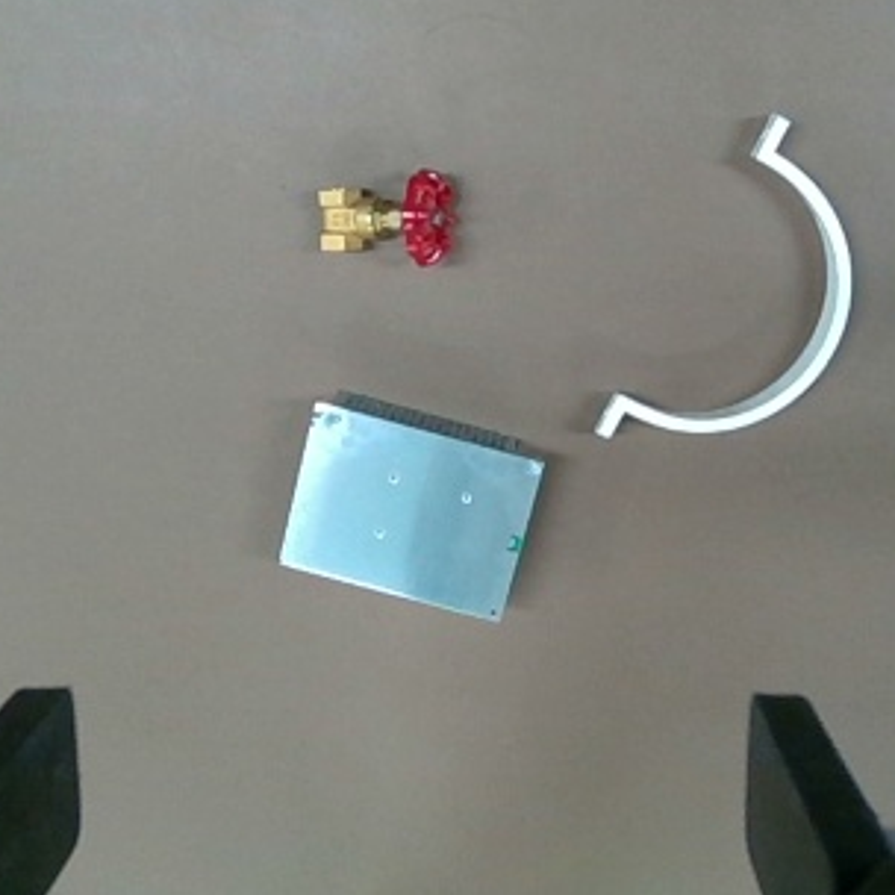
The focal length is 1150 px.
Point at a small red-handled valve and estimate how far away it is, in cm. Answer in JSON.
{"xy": [360, 216], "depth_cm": 62.2}
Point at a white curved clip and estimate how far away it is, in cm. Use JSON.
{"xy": [693, 422], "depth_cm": 63.1}
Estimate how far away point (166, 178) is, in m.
0.65
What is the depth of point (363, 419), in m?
0.63
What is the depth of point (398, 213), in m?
0.62
